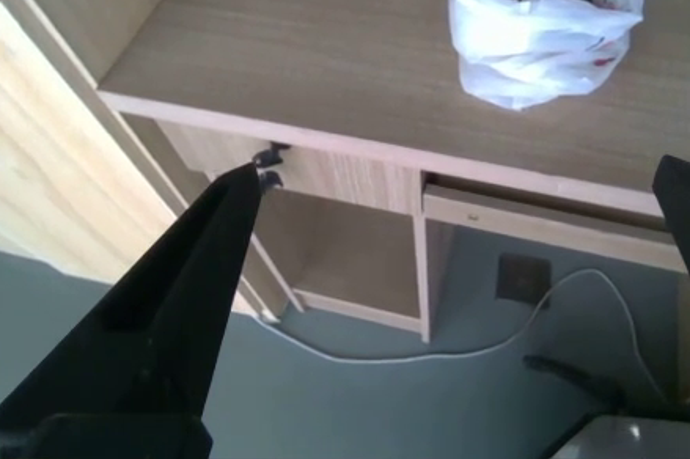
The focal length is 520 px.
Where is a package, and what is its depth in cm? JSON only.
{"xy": [541, 41], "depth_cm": 38.8}
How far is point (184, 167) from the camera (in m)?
0.596
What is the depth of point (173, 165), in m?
0.580
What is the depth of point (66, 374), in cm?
7.2
